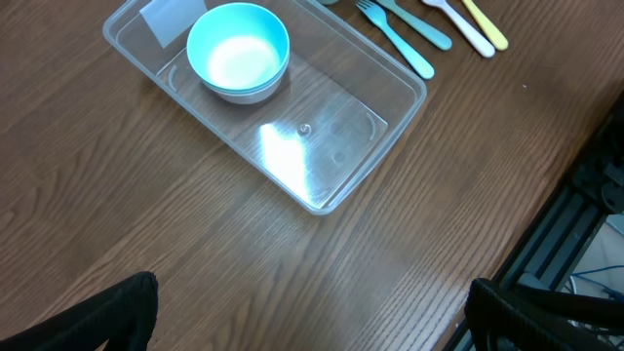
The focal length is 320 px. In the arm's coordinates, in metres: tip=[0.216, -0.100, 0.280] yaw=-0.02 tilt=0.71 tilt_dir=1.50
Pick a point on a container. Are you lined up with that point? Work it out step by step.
Container: pixel (315, 136)
Spot straight below the gripper: (300, 265)
Offset right in the picture ≈ 0.016 m
Offset up in the picture ≈ 0.164 m
Picture right, in the arm's axes = (cos(yaw), sin(yaw)) = (cos(-0.02), sin(-0.02)) = (1.000, -0.020)
Picture up, in the arm's axes = (-sin(yaw), cos(yaw)) = (0.020, 1.000)
Move = offset right * picture right + offset up * picture up = 0.016 * (1.000, -0.020) + 0.164 * (0.020, 1.000) = (0.019, 0.164) m
Target = tip + move = (0.216, -0.100) + (0.019, 0.164) = (0.235, 0.064) m
Distance to move = sqrt(0.019^2 + 0.164^2) = 0.165 m
Lined up (within 0.02 m)? 0.165 >= 0.02, so no
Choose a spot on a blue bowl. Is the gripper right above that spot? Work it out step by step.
Blue bowl: pixel (239, 42)
Spot straight below the gripper: (300, 265)
Offset right in the picture ≈ -0.089 m
Offset up in the picture ≈ 0.288 m
Picture right, in the arm's axes = (cos(yaw), sin(yaw)) = (cos(-0.02), sin(-0.02)) = (1.000, -0.020)
Picture up, in the arm's axes = (-sin(yaw), cos(yaw)) = (0.020, 1.000)
Move = offset right * picture right + offset up * picture up = -0.089 * (1.000, -0.020) + 0.288 * (0.020, 1.000) = (-0.083, 0.290) m
Target = tip + move = (0.216, -0.100) + (-0.083, 0.290) = (0.133, 0.190) m
Distance to move = sqrt((-0.083)^2 + 0.290^2) = 0.302 m
Lined up (within 0.02 m)? 0.302 >= 0.02, so no
